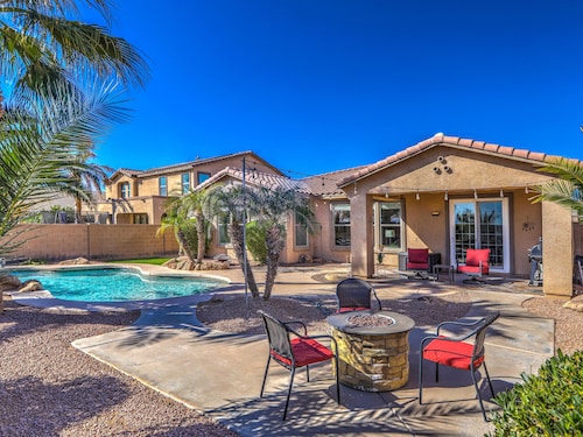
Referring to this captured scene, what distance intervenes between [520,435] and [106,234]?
26438 millimetres

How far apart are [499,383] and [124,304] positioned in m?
9.12

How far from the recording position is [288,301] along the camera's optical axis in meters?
10.1

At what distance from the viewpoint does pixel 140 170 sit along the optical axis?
35.1 m

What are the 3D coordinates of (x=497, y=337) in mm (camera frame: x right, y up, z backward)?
(3862, -2239, -7103)

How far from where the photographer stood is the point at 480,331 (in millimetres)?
4430

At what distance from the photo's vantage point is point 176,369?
5.49m

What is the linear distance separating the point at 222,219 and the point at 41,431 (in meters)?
7.24

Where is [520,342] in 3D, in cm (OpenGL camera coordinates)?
(413, -223, -683)

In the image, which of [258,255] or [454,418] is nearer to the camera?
[454,418]

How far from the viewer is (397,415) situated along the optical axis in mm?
4232

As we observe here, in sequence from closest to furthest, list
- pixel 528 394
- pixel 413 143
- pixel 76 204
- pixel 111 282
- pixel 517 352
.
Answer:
1. pixel 528 394
2. pixel 517 352
3. pixel 413 143
4. pixel 111 282
5. pixel 76 204

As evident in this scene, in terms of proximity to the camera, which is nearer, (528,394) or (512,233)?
(528,394)

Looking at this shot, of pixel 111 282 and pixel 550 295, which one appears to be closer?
pixel 550 295

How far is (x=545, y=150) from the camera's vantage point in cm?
1088

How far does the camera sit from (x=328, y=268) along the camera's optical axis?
1738 cm

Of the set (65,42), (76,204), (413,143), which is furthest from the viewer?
(76,204)

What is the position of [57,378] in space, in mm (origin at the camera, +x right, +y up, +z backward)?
(-3338, -2277, -5175)

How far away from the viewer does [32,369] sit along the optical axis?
5.43m

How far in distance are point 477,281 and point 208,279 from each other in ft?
35.0

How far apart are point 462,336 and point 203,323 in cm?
531

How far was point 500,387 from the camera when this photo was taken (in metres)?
5.02

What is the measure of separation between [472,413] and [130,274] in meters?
18.5
